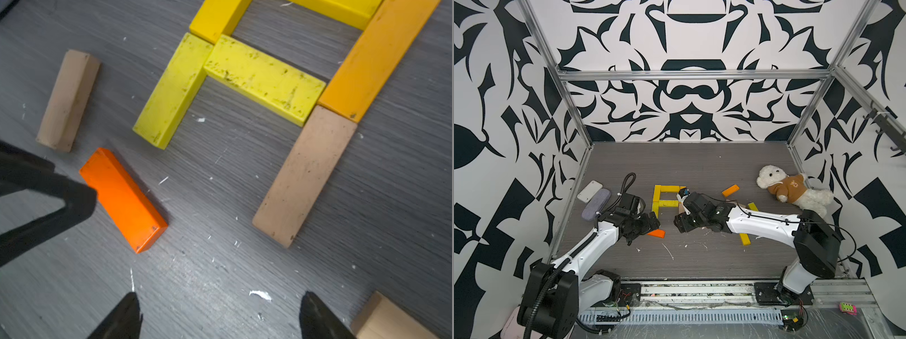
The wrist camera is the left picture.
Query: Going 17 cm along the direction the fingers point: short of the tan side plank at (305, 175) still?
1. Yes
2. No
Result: 2.
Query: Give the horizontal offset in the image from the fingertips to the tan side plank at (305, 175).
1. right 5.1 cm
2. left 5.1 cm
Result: 1.
